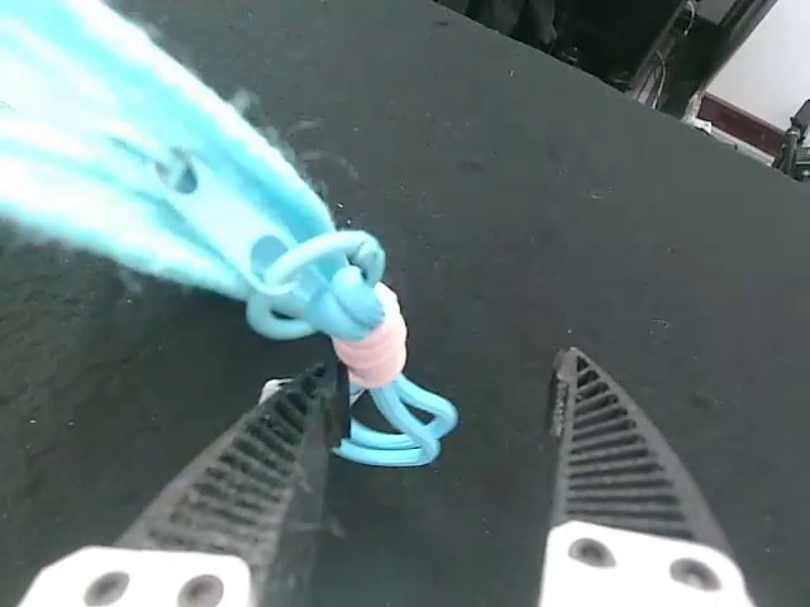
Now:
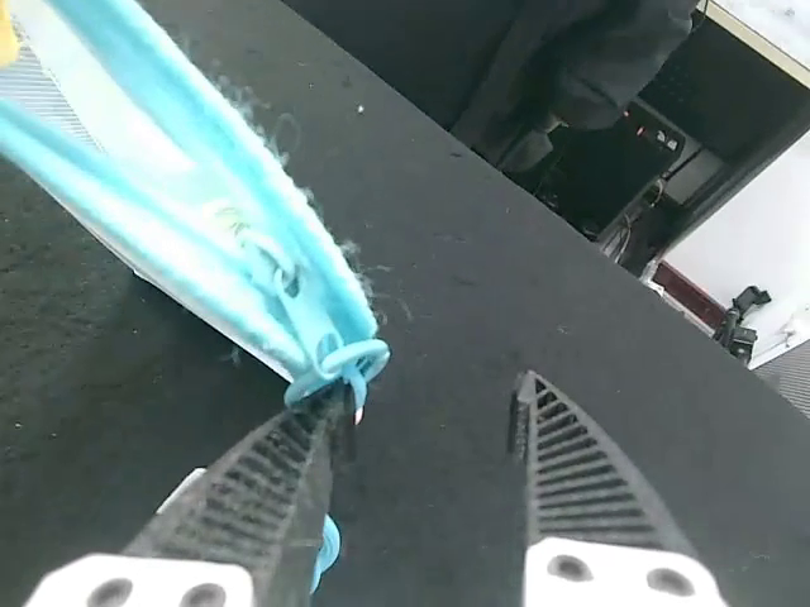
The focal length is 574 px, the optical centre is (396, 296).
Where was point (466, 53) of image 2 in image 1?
out of view
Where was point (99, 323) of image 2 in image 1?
[90, 299]
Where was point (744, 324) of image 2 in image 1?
[806, 143]
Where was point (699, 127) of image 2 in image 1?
out of view
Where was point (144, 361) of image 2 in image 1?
[146, 328]
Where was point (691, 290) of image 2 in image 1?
[742, 119]
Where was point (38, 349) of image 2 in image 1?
[34, 340]
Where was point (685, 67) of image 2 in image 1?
out of view
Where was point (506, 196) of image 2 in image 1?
[507, 58]
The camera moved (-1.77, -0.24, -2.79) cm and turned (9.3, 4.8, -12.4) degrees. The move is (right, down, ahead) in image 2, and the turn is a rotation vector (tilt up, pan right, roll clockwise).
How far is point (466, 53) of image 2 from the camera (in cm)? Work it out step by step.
Same point in image 1: out of view, so can't triangulate
Depth by eye ≈ 62.8 cm
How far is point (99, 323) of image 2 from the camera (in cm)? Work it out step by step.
Same point in image 1: (90, 299)
Lens distortion: small
With the camera's turn undone = (90, 299) rotated by (-9.3, -4.8, 12.4) degrees = (20, 319)
Disparity in x = 20 - 99 = -79 px
Pixels from centre = 20 - 396 = -376 px
Depth = (focal length · move right - pixels from centre · move ahead) / disparity = (574 · (-1.77) - (-376) · (-2.79)) / (-79) = (-1015.98 - 1049.04) / (-79) = -2065.02 / (-79) = 26.1 cm
